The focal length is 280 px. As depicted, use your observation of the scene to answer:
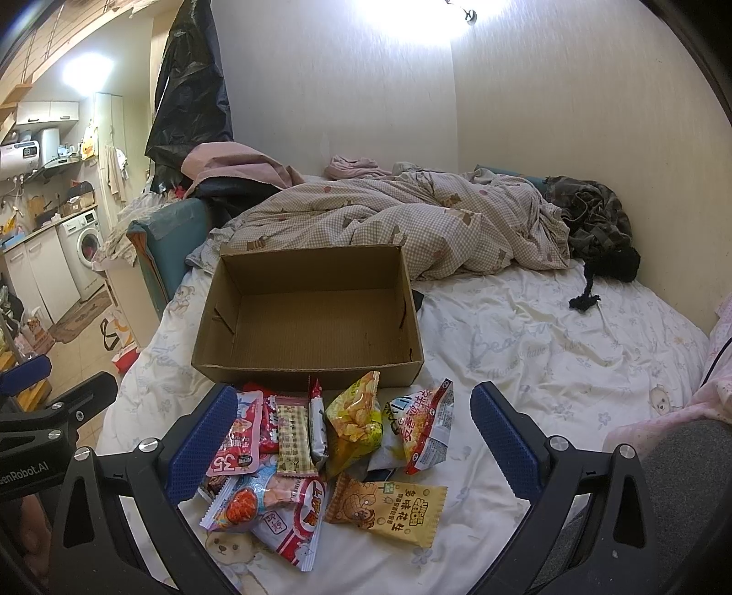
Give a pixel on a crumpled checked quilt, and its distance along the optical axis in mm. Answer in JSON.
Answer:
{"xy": [389, 229], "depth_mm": 628}

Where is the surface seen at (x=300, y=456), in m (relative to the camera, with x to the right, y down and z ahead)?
(-0.051, 0.142, 0.234)

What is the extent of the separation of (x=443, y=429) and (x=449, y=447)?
58 millimetres

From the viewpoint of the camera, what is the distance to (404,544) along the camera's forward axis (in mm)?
184

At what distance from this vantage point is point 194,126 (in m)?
0.881

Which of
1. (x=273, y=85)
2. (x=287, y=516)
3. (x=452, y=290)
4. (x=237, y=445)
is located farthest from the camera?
(x=273, y=85)

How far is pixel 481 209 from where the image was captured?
0.672m

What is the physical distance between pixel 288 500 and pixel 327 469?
0.062 metres

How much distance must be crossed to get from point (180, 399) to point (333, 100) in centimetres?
182.3

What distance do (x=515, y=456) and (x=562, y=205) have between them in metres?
1.119

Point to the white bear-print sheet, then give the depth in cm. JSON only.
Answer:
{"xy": [548, 357], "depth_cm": 35.3}

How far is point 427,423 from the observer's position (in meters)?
0.247

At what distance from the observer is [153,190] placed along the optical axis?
2.949 feet

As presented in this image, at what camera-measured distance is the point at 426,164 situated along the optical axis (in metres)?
1.737

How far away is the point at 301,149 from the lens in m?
1.604

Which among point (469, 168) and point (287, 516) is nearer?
point (287, 516)

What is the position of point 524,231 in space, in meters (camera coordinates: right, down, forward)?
(0.473, -0.202, 0.663)

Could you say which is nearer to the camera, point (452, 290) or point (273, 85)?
point (452, 290)

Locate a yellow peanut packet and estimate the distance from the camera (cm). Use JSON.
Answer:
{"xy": [389, 508], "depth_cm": 20.5}

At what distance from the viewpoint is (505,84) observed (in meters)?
1.037
